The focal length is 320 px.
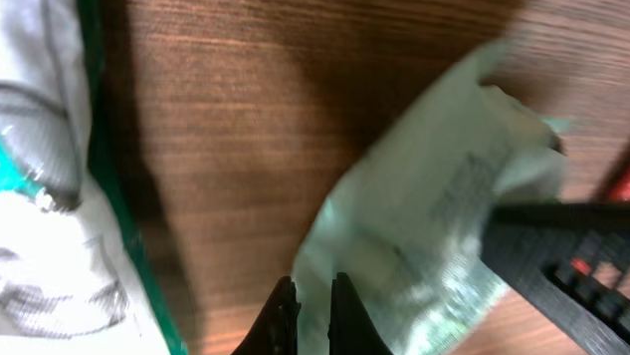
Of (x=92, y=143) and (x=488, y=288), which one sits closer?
(x=92, y=143)

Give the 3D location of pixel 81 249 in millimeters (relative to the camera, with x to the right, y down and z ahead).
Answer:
(-49, 15, 66)

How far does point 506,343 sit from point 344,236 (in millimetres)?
230

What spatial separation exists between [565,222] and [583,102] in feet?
0.248

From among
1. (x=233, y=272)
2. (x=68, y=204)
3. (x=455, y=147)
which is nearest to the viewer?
(x=68, y=204)

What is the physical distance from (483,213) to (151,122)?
8.7 centimetres

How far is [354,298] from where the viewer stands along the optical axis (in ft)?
0.249

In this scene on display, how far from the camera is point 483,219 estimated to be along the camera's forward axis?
0.283 feet

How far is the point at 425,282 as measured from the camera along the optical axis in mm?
93

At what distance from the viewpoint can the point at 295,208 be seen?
10.6 centimetres

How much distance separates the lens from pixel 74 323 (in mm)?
80

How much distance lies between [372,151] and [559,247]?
55mm

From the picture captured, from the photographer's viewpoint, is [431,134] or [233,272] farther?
[233,272]

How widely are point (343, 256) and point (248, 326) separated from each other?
0.195 ft

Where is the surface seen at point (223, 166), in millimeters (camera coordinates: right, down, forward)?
(-25, -3, 89)

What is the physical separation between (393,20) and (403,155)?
0.035 metres

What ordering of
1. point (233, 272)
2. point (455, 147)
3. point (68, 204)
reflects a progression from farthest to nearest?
point (233, 272) > point (455, 147) > point (68, 204)

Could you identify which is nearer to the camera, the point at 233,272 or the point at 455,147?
the point at 455,147

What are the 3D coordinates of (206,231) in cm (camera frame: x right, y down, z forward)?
(-3.3, 1.7, 9.9)

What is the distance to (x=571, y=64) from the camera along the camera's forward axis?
0.111 metres

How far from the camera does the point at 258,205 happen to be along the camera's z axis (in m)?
0.100

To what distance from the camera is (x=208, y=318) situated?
4.75 inches

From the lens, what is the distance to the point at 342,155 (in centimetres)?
10.0
